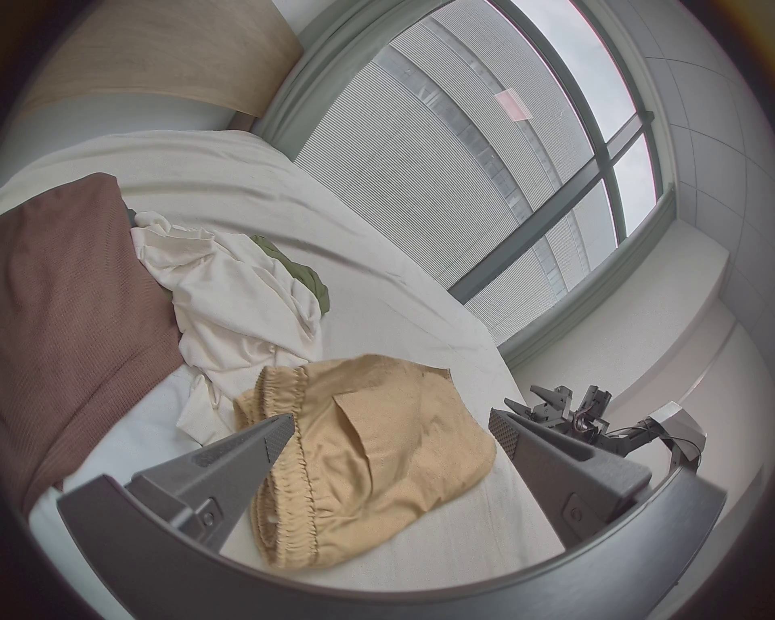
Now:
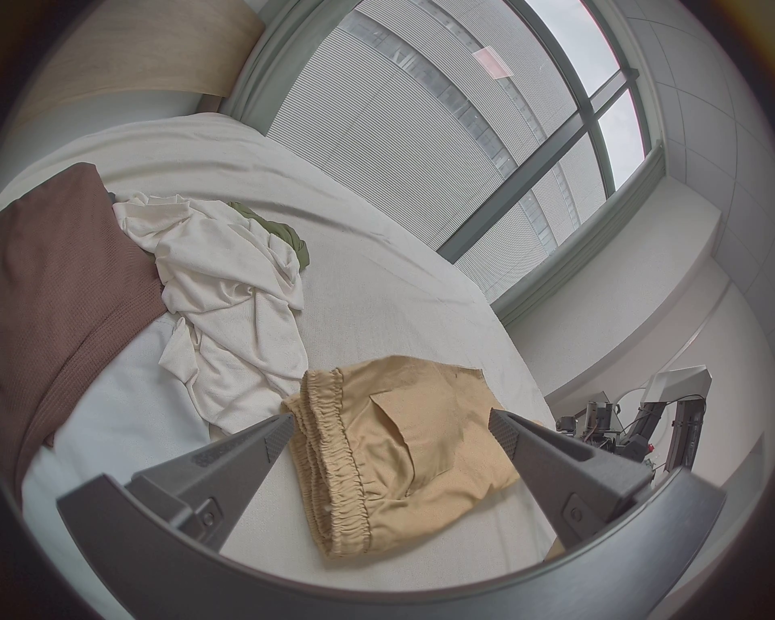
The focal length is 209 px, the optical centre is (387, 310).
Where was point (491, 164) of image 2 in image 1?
[504, 204]
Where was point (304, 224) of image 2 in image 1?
[325, 264]
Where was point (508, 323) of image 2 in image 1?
[513, 367]
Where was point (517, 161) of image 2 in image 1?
[532, 206]
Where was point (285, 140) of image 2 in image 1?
[312, 167]
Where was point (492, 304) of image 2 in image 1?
[499, 347]
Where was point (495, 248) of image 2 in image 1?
[505, 291]
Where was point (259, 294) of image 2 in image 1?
[281, 353]
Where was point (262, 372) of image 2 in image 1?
hidden
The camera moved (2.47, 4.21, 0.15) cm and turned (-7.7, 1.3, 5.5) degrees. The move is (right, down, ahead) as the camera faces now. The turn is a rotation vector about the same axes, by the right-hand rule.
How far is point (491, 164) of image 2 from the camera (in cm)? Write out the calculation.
Match in image 1: (504, 204)
Lens distortion: too large to triangulate
Estimated depth ≈ 108.2 cm
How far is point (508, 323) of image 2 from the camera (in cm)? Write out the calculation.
Match in image 1: (513, 367)
Lens distortion: too large to triangulate
Estimated depth ≈ 181.8 cm
